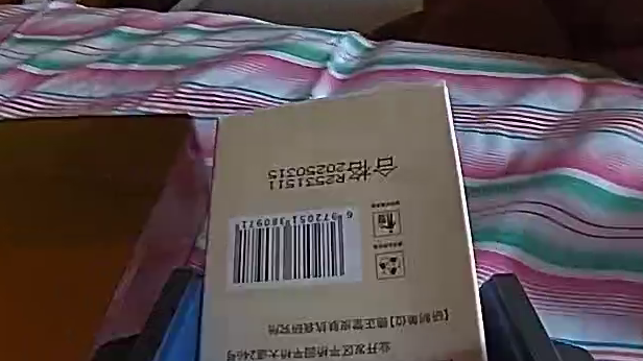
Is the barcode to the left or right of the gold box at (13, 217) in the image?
right
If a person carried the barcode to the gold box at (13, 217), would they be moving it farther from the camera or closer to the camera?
farther
